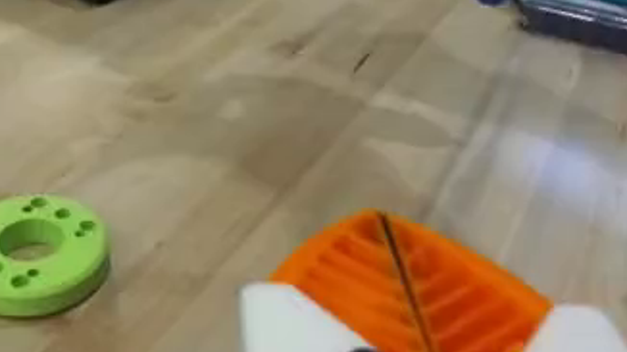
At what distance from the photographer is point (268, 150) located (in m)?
0.53

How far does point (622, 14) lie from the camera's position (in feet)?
2.52

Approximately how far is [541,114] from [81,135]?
1.272 feet

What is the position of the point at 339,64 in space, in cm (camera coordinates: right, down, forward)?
(2.2, -10.4, 67.2)

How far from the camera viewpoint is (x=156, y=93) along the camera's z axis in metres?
0.58

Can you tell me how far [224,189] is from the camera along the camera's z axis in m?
0.48

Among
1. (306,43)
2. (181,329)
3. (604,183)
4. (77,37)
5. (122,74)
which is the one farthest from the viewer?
(306,43)

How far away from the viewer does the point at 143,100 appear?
0.57m

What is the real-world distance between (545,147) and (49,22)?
0.47 metres

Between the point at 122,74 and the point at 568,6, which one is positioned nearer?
the point at 122,74

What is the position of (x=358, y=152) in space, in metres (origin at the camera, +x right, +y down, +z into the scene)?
(0.033, -0.017, 0.548)

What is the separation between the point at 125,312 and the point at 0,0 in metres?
0.46

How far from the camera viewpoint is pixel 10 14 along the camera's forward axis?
0.67m

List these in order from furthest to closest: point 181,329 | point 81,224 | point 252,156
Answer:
point 252,156 > point 81,224 > point 181,329

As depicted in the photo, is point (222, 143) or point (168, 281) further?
point (222, 143)

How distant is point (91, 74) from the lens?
0.59m

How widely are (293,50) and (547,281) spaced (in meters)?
0.34

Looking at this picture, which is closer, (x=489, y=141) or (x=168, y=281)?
(x=168, y=281)

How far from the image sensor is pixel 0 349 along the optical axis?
1.120 ft

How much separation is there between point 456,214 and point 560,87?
0.25m

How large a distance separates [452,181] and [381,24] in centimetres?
28.3

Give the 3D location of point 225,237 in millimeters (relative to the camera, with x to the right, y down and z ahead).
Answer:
(-56, 39, 443)

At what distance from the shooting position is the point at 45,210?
406mm
